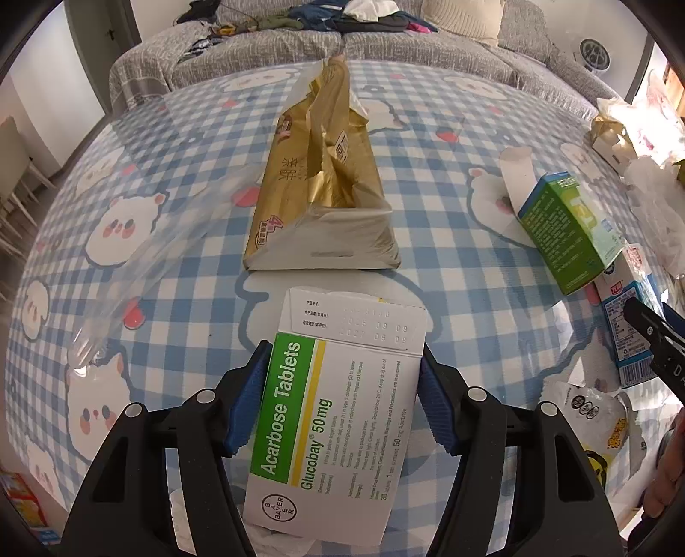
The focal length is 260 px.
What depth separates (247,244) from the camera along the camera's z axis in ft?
0.513

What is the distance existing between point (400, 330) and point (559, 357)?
0.404 feet

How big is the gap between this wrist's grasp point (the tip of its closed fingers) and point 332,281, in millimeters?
38

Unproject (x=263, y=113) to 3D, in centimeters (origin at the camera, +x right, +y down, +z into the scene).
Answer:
(-8.1, -17.8, 23.0)

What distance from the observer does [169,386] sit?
0.118 metres

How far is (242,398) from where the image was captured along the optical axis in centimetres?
7.4

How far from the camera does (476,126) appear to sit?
22.4cm

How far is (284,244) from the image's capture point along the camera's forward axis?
10.9 cm

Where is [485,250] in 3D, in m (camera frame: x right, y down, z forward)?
(0.095, -0.021, 0.154)

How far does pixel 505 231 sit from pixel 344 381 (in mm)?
154

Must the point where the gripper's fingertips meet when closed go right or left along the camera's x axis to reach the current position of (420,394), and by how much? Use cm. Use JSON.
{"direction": "right", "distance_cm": 3.3}

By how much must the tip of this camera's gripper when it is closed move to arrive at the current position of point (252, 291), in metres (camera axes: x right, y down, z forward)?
(-0.049, -0.029, 0.012)

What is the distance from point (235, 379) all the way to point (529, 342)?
158 mm

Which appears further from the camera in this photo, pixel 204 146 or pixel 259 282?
pixel 204 146

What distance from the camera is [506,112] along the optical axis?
10.01 inches

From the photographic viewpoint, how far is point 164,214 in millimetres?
171

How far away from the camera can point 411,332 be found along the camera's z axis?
100 millimetres

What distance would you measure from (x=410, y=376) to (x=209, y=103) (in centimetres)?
37.2

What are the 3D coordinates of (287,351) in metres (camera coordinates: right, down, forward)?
(-0.021, 0.027, 0.100)

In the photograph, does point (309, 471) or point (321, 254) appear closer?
point (309, 471)

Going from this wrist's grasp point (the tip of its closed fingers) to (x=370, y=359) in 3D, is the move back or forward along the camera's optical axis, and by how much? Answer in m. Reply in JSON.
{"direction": "back", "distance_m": 0.033}

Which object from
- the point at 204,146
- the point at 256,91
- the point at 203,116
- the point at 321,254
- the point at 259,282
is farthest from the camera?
the point at 256,91

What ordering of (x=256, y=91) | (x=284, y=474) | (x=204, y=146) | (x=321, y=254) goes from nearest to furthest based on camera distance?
(x=284, y=474) < (x=321, y=254) < (x=204, y=146) < (x=256, y=91)

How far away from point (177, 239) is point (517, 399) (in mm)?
241

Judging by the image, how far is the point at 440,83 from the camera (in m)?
0.276

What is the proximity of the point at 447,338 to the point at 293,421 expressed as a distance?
0.088 m
